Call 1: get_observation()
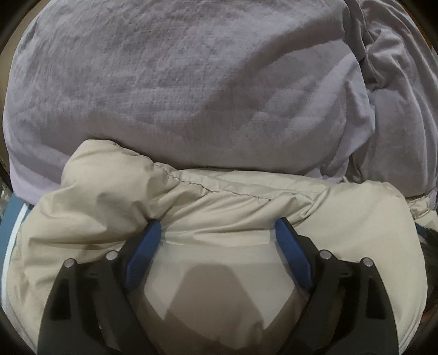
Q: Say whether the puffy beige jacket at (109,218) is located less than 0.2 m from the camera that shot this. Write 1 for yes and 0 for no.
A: 1
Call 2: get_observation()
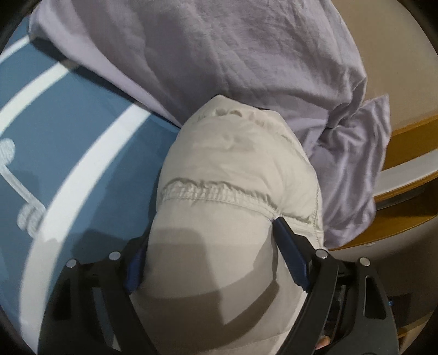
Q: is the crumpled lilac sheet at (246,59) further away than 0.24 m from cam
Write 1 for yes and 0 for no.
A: 0
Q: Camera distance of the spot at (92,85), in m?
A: Roughly 0.14 m.
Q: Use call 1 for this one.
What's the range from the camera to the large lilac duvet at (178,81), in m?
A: Roughly 0.09 m.
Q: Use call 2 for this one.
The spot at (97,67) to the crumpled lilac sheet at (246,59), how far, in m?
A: Roughly 0.18 m.
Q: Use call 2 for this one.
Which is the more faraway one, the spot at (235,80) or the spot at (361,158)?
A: The spot at (361,158).
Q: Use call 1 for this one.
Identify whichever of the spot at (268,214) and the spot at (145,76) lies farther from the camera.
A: The spot at (268,214).
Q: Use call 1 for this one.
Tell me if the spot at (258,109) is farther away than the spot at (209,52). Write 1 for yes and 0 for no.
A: 1
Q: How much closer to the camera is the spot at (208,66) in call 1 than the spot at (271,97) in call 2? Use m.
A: 0.10 m.
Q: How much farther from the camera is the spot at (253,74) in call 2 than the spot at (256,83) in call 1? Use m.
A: 0.07 m.
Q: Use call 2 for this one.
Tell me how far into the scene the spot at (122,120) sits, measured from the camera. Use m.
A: Roughly 0.17 m.
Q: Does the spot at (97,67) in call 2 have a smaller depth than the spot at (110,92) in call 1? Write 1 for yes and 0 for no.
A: 0
